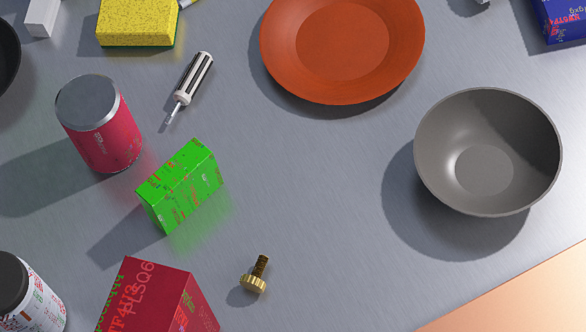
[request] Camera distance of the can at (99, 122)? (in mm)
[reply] 1048 mm.
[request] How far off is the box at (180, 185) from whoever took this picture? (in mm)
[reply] 1047 mm.
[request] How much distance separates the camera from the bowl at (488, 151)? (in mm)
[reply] 1102 mm.
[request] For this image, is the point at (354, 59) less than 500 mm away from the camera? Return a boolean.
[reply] False
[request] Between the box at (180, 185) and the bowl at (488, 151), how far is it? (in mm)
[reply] 351 mm.
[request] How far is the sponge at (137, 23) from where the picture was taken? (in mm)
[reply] 1199 mm.
